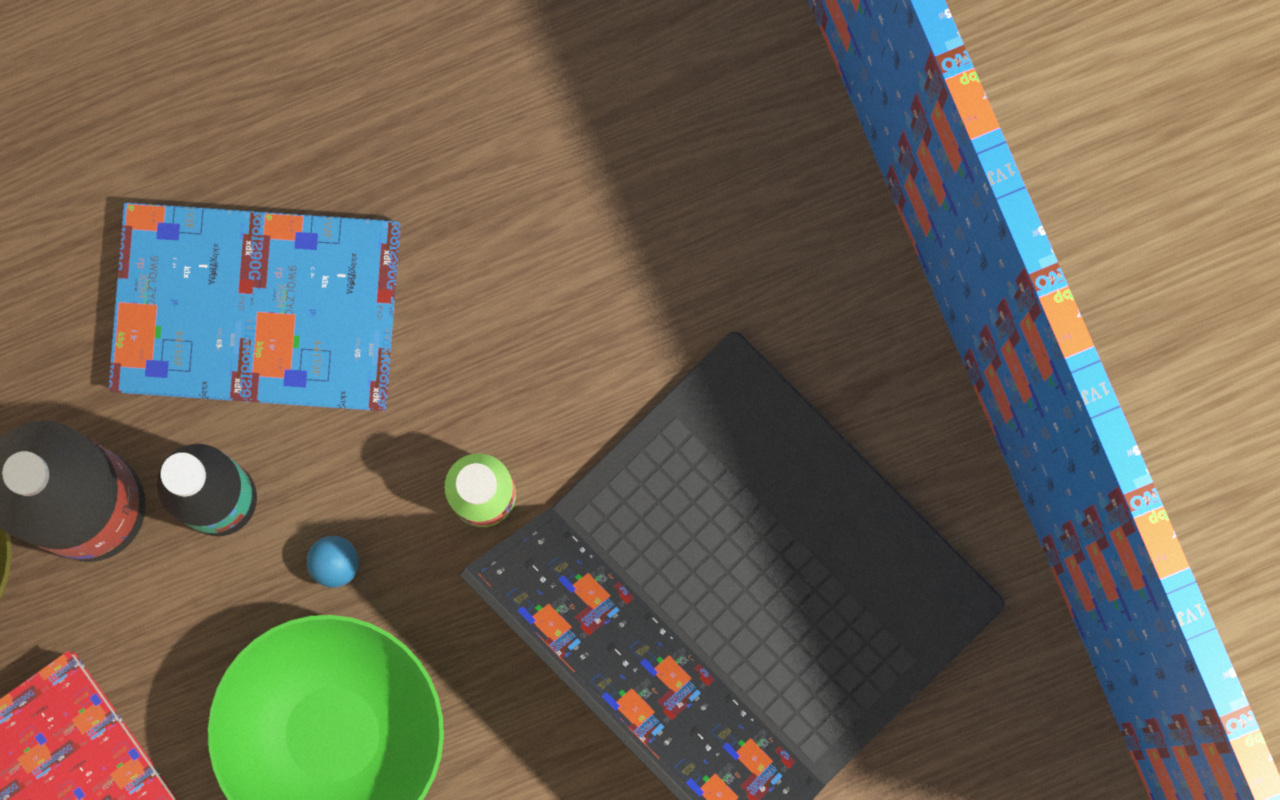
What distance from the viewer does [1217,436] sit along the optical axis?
13.122ft

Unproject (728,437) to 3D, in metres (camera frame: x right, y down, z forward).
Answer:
(0.068, 0.029, 3.061)

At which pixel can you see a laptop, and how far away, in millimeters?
(737,589), 3048 millimeters

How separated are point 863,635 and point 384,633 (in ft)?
1.21

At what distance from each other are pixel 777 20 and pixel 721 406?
0.31m

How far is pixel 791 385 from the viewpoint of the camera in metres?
3.07

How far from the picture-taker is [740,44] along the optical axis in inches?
122.18

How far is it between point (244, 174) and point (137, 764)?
46.6 centimetres

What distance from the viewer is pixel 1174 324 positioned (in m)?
4.01

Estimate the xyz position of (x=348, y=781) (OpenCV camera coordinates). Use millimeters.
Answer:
(-224, 293, 3044)

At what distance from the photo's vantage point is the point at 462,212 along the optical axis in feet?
10.14

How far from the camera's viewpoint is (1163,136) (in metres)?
4.03

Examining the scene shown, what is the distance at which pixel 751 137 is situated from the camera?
3.10m

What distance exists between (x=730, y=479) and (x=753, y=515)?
33mm

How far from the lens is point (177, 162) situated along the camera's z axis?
10.162 ft
